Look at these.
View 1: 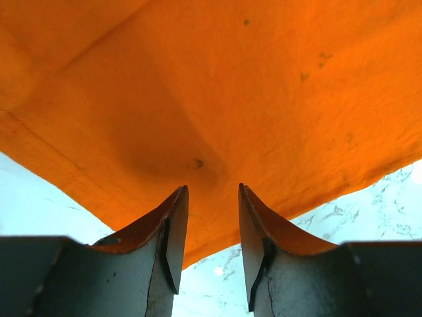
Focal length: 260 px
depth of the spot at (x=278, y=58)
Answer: 128mm
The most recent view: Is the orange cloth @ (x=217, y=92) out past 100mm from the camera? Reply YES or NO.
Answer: YES
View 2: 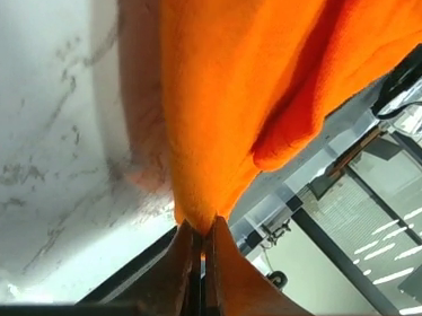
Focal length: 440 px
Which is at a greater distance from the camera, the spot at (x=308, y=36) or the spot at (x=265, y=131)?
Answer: the spot at (x=265, y=131)
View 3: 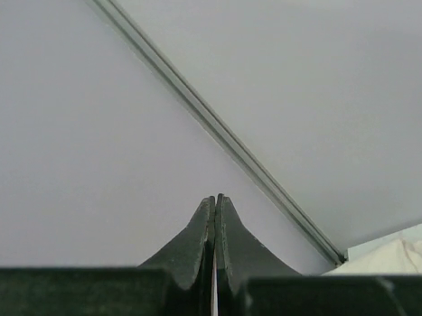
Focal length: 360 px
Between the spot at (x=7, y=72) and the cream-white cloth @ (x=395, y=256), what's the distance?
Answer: 745mm
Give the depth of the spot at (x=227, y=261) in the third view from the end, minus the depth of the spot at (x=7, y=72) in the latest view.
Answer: -319mm
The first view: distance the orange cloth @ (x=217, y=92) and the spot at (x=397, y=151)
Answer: 130mm
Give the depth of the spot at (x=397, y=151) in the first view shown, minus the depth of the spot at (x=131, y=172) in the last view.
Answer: -426mm
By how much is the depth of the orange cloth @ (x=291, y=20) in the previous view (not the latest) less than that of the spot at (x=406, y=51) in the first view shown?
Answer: 51mm
